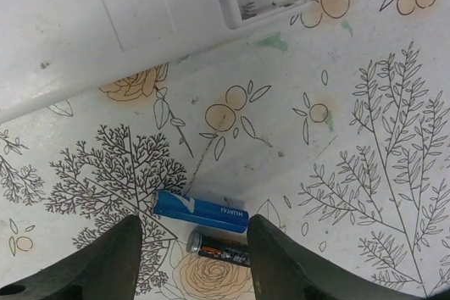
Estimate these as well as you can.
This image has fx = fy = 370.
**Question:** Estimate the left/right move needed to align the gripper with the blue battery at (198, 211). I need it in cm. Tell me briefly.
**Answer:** My estimate is 0.2 centimetres right.

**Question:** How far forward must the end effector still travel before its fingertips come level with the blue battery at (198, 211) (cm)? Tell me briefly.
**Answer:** Something like 0.7 centimetres.

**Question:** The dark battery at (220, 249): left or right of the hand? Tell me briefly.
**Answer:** The answer is right.

